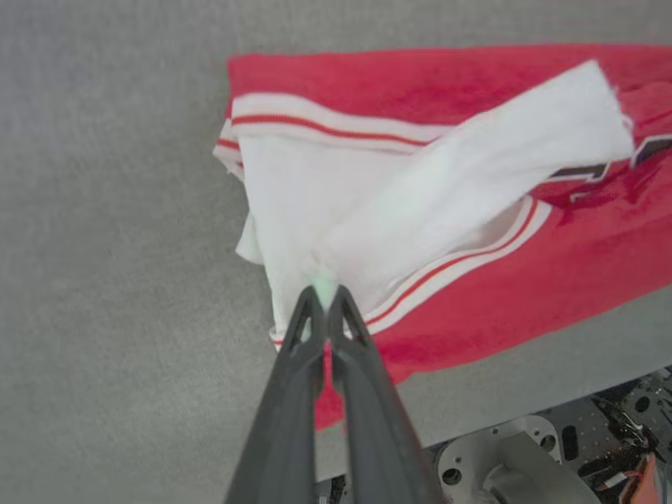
measured depth of pixel (7, 201) - 7.5 in
the white sleeve at (442, 202) camera range - 7.0 in
nearer of pixel (334, 202) and pixel (397, 342) - pixel (334, 202)
pixel (181, 51) z distance from camera - 7.1 in
